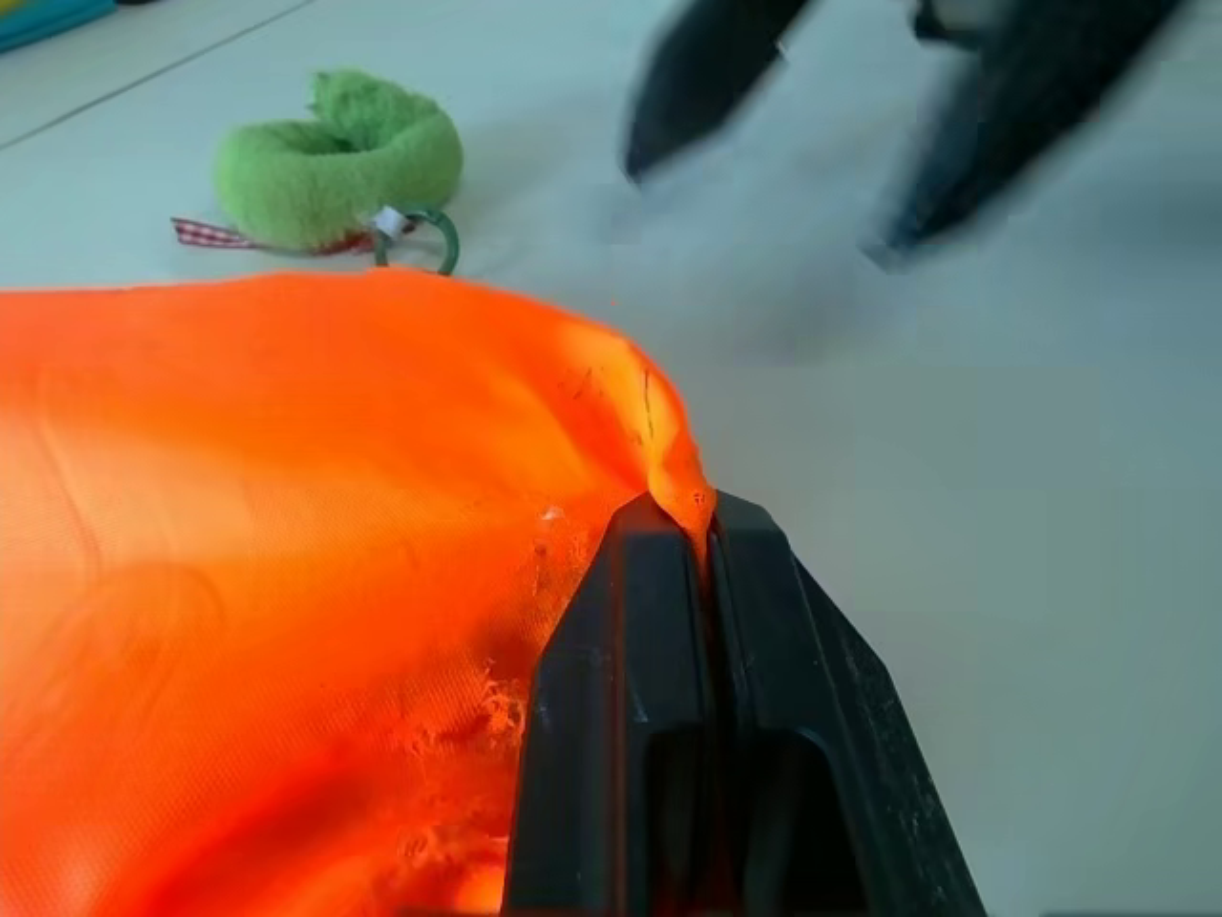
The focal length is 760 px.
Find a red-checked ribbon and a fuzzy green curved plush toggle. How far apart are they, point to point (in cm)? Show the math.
Red-checked ribbon: pixel (197, 234), depth ≈ 20.9 cm
Fuzzy green curved plush toggle: pixel (302, 186), depth ≈ 19.0 cm
Gap in the image plane ≈ 3.8 cm
Depth gap = 20.9 - 19.0 = 1.9 cm
Distance = √(gap in the image plane² + depth gap²) = √(3.8² + 1.9²) = 4.2 cm
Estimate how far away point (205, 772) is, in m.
0.085
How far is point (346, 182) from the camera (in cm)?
19.1
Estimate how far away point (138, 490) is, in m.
0.116
